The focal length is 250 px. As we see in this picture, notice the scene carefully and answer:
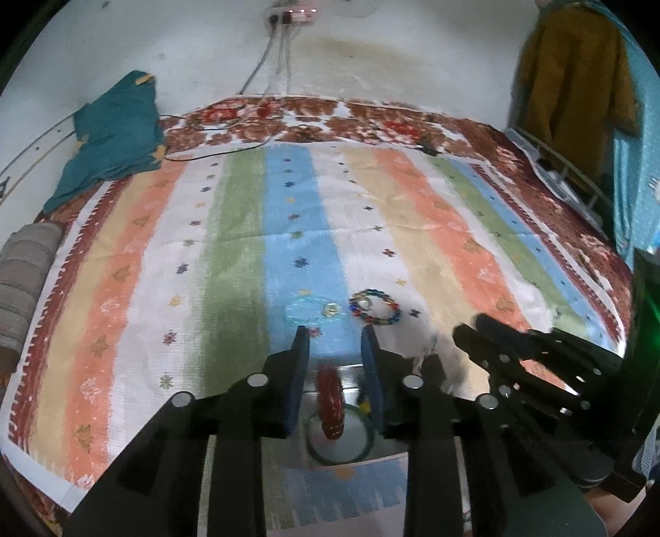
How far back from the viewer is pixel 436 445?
0.051 metres

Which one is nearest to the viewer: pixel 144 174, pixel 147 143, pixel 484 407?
pixel 484 407

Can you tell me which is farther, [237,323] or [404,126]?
[404,126]

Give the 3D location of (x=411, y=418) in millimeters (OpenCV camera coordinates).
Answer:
(23, 44, 66)

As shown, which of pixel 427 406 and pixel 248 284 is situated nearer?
pixel 427 406

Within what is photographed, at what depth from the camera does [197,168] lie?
0.547m

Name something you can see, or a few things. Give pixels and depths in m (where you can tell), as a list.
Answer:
- multicoloured bead bracelet (374, 308)
- red bracelet (330, 407)
- striped bedspread (231, 230): 0.412 m

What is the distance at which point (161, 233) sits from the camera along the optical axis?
0.386 m

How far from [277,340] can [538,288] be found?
51.7cm

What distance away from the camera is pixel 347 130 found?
77.6cm

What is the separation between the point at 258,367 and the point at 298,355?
0.197 metres

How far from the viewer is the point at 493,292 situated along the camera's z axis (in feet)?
1.276

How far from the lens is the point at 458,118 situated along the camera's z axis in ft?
3.089

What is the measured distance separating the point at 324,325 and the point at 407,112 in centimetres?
100.2

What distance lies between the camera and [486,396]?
0.217 feet

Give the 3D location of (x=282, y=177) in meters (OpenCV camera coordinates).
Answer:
(-0.120, -0.220, 0.546)

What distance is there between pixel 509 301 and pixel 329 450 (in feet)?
1.260

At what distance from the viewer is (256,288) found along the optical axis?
34.2 cm
